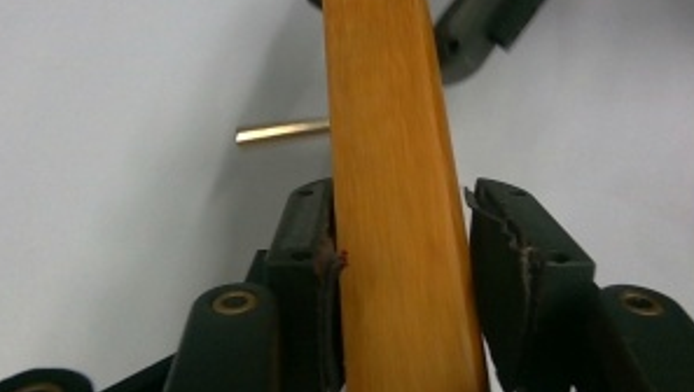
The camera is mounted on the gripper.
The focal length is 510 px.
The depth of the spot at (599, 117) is 23.0cm.
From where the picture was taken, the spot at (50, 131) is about 22.4cm away.
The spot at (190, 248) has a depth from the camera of 20.5cm.
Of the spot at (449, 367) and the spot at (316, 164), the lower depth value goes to the spot at (449, 367).
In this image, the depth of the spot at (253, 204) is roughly 21.3cm.
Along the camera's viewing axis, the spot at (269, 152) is 22.2cm out.
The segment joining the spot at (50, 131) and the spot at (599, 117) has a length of 24.6cm.
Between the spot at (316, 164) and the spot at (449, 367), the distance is 15.2cm.
